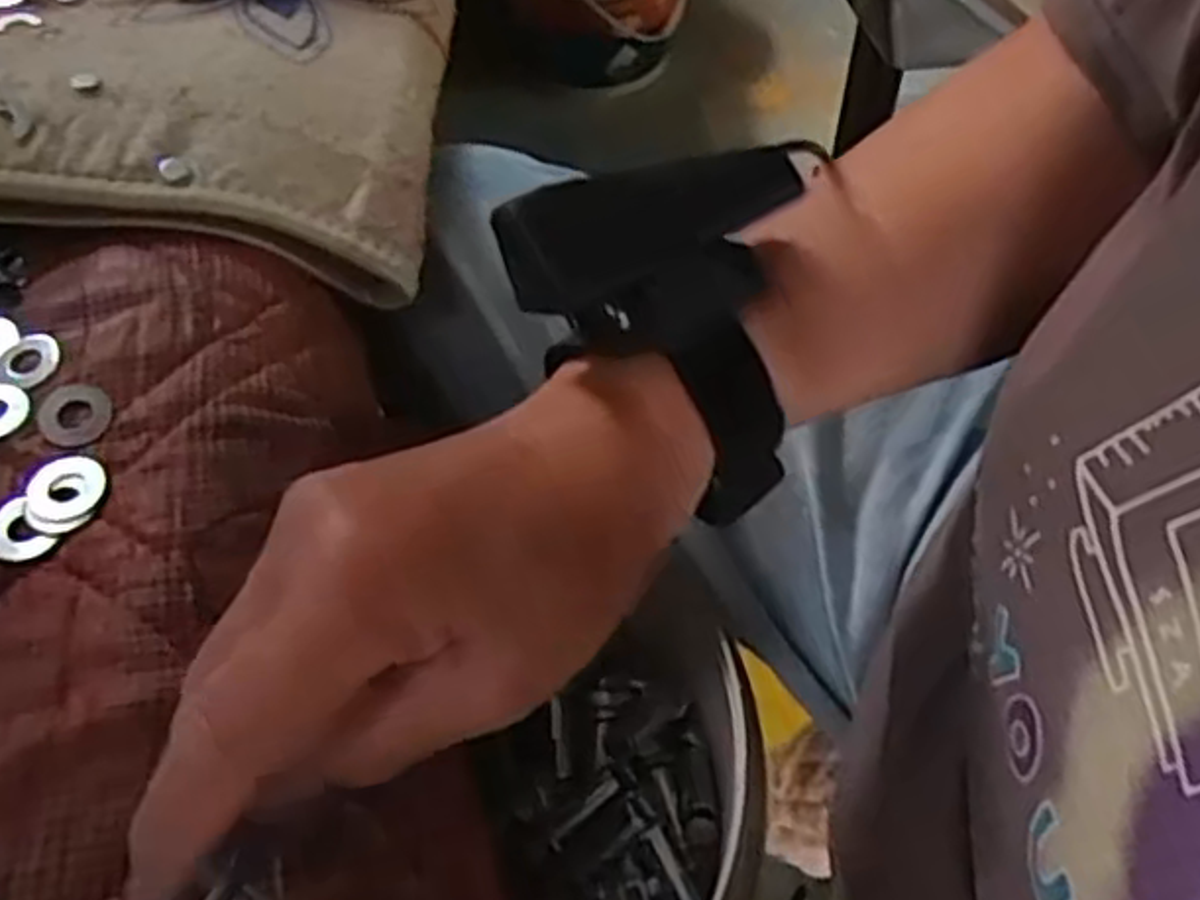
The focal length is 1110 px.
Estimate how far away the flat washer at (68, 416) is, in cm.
34.1
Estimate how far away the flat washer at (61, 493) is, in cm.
32.3
